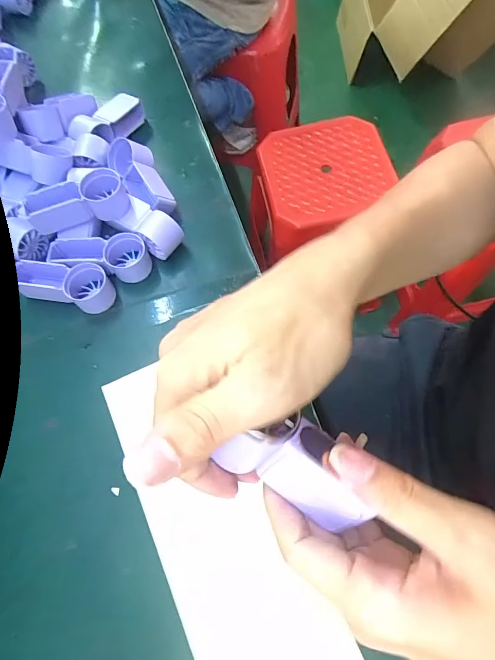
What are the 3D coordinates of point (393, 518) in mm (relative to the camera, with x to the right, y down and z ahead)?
(65, 84, 175)

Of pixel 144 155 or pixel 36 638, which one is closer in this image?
pixel 36 638

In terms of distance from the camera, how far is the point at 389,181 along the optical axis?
820mm

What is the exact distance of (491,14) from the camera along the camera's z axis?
46.10 inches

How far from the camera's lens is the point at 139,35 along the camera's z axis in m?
0.576

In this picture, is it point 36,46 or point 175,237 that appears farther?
point 36,46

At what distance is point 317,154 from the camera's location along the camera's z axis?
2.838 feet

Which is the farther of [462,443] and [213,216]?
[213,216]

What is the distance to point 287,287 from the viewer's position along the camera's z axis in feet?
0.586

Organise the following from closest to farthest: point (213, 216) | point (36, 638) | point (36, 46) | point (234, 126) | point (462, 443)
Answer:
point (36, 638), point (462, 443), point (213, 216), point (36, 46), point (234, 126)

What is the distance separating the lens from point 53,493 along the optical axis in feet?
1.060

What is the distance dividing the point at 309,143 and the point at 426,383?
64.1cm

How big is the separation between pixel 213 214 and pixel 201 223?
17 mm

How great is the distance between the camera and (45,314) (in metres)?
0.383

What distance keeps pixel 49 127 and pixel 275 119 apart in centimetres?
105.6

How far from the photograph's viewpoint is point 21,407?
356 millimetres

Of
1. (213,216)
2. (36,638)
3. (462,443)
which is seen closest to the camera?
(36,638)

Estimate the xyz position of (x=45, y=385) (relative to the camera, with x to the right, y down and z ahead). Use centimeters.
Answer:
(-18.6, 5.1, 35.8)

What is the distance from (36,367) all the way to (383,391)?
0.381m

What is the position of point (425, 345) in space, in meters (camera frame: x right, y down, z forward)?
(0.215, 0.018, 0.470)

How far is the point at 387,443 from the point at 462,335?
15.6cm

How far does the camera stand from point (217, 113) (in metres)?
1.091

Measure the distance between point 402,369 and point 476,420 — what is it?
0.136m
